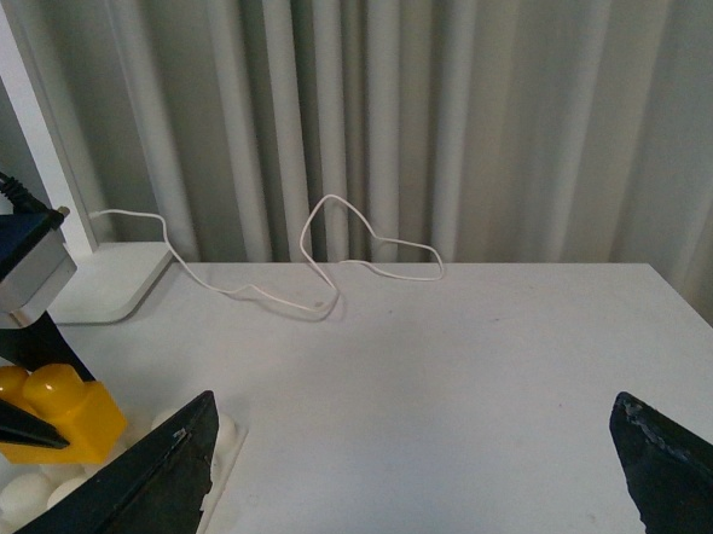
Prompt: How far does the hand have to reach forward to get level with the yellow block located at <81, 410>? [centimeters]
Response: Around 11.2cm.

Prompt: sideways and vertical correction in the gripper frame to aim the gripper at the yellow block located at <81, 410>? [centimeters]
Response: Left by 15.8cm / down by 10.9cm.

